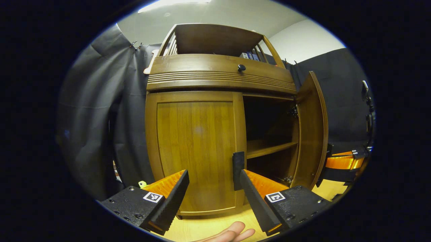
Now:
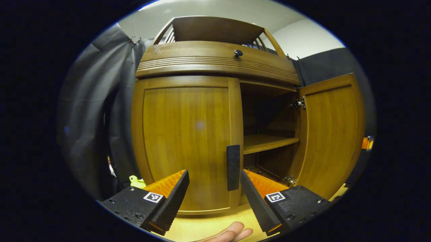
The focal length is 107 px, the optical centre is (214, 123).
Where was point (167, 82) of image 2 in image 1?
[178, 96]
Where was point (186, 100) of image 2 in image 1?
[197, 113]
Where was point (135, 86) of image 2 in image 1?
[146, 99]
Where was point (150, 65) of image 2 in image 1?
[160, 79]
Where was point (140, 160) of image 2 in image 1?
[155, 167]
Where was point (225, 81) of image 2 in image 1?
[230, 96]
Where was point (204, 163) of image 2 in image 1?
[213, 168]
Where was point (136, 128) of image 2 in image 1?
[151, 138]
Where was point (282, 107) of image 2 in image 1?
[280, 114]
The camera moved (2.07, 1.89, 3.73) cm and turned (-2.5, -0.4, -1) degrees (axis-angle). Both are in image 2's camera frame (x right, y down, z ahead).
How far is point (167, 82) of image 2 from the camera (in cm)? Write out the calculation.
Same point in image 1: (178, 96)
Lens distortion: too large to triangulate
Depth ~ 21.8 cm
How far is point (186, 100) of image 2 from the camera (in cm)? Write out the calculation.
Same point in image 1: (197, 113)
Lens distortion: small
Corrected for the turn = (197, 113) rotated by (2.5, 0.4, 1) degrees = (198, 108)
Shift in x = 198 - 186 = 12 px
Pixels from centre = 198 - 214 = -16 px
Depth = (focal length * move right - pixels from centre * move ahead) / shift = (107 * 2.07 - (-16) * 3.73) / 12 = (221.49 - (-59.68)) / 12 = 281.17 / 12 = 23.4 cm
